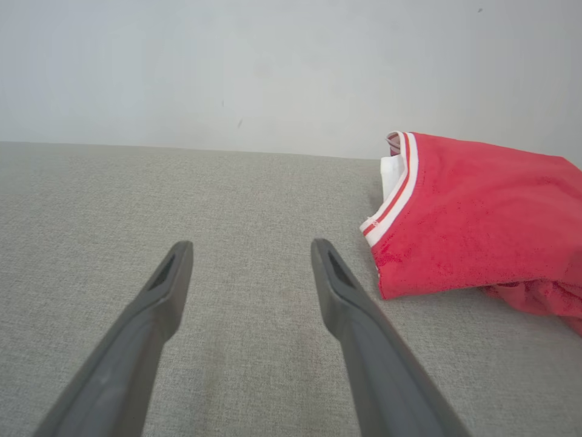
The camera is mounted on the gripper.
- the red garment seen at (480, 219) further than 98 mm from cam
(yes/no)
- Yes
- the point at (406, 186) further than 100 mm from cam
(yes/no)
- Yes
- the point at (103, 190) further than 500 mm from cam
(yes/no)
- No
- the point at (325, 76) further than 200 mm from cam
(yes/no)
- Yes
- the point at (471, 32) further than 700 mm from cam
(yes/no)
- No
